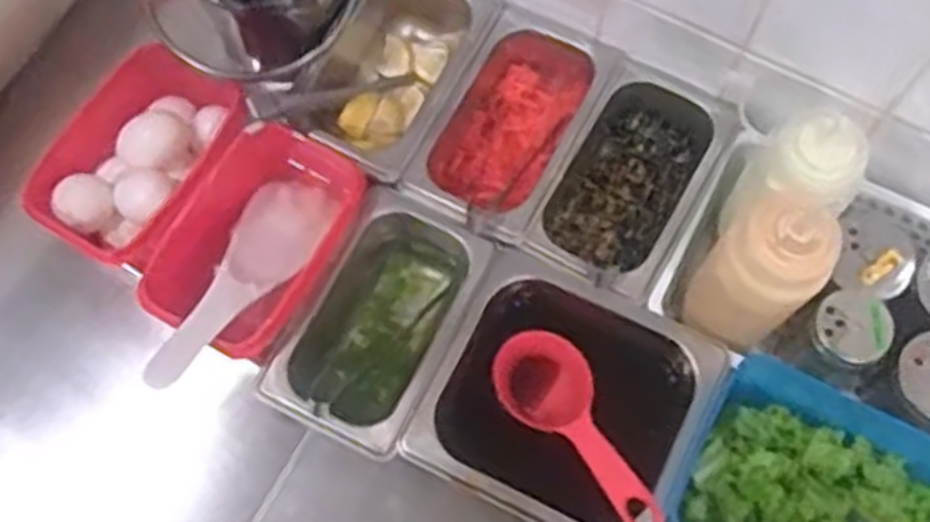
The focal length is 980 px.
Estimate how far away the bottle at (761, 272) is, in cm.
62.7
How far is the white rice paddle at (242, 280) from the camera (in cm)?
68.7
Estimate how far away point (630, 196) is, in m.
0.691
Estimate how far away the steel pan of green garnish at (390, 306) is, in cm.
69.7
